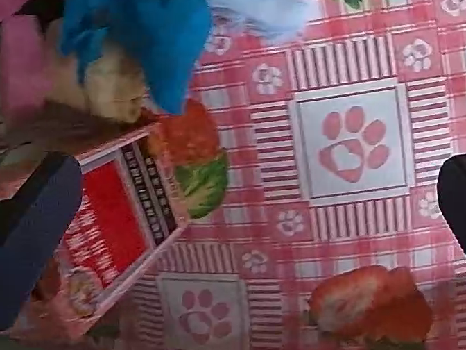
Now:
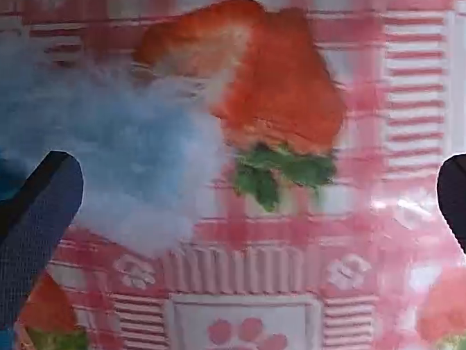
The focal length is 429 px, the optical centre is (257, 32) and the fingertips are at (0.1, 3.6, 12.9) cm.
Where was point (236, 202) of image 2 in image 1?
[332, 5]
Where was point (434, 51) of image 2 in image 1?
out of view
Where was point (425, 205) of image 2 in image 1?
out of view
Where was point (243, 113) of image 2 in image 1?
out of view
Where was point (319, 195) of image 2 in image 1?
out of view
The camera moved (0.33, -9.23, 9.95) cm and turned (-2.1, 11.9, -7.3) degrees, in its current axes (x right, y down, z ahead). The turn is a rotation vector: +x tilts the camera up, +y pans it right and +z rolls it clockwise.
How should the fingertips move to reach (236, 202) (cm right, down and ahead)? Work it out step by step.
In image 1: (332, 5)
Lens distortion: large, but it has little effect on this depth
With the camera's turn undone = (332, 5) rotated by (2.1, -11.9, 7.3) degrees = (246, -6)
Disparity in y = -6 - 202 = -208 px
Pixels from centre = -6 - 32 = -38 px
Depth = (focal length * move down - pixels from centre * move ahead) / disparity = (429 * (-9.23) - (-38) * 9.95) / (-208) = (-3959.67 - (-378.1)) / (-208) = -3581.57 / (-208) = 17.2 cm
Right of the camera ≈ -0.9 cm
Down from the camera ≈ 7.2 cm
From the fingertips = (right, down, depth) - fingertips = (-0.9, 7.2, 17.2) - (0.1, 3.6, 12.9) = (-1.0, 3.6, 4.3) cm
Is that point where the fingertips would close? no
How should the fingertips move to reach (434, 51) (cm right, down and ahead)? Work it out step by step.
In image 1: out of view, so can't triangulate
Depth ≈ 16.2 cm
Right of the camera ≈ 7.1 cm
Down from the camera ≈ 0.8 cm
From the fingertips = (right, down, depth) - fingertips = (7.1, 0.8, 16.2) - (0.1, 3.6, 12.9) = (7.0, -2.8, 3.3) cm
Is that point where the fingertips would close? no
